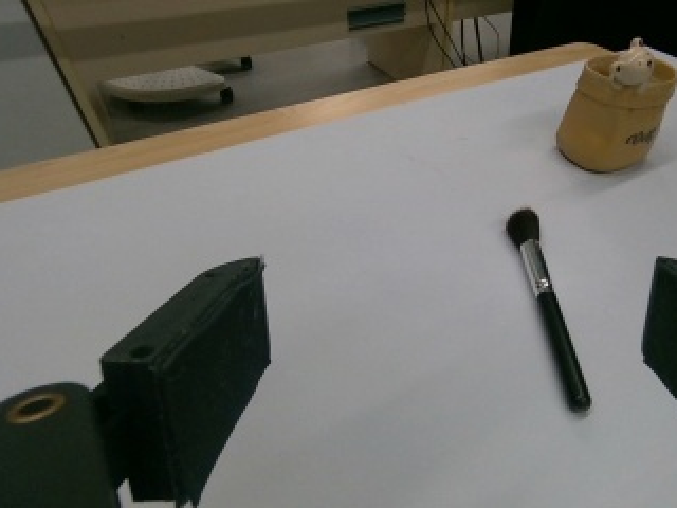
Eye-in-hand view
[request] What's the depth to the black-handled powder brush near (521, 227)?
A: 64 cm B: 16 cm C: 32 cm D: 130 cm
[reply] C
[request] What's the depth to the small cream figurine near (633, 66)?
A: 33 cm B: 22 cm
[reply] A
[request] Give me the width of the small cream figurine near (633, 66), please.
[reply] 3 cm.
